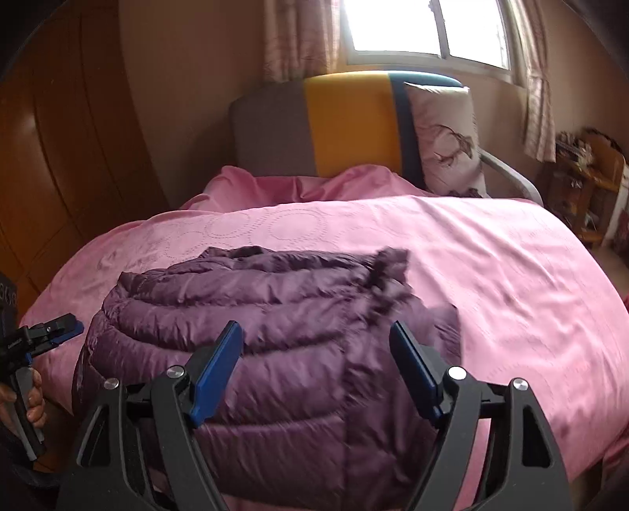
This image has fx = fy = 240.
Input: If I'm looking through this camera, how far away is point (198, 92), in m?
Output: 1.06 metres from the camera.
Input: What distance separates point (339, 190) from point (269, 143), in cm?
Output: They're about 40 centimetres apart.
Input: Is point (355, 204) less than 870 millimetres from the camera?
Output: yes
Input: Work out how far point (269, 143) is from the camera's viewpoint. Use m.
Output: Somewhere near 1.01 metres.
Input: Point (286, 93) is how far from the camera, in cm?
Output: It's about 91 centimetres away.
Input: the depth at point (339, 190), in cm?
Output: 95 centimetres, roughly.
